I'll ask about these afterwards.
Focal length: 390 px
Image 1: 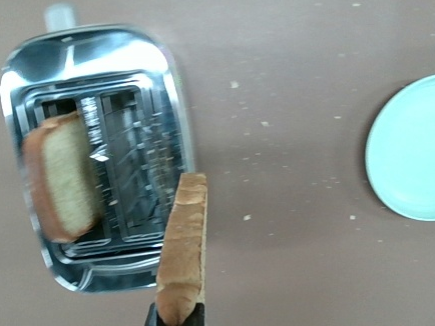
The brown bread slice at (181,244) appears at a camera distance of 172 mm.
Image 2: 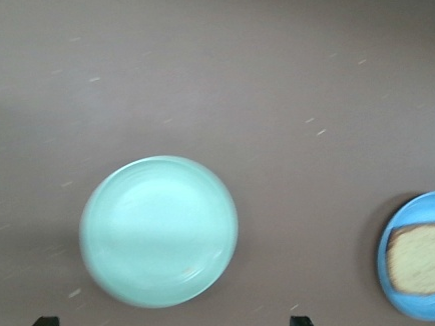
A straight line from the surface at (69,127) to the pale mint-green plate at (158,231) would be 181 mm long.
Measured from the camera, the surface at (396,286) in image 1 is 587 mm away.
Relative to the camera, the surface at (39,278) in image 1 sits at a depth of 556 mm.
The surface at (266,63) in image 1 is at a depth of 512 mm.
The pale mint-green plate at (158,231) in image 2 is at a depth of 520 mm.
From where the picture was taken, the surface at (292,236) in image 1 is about 563 mm away.
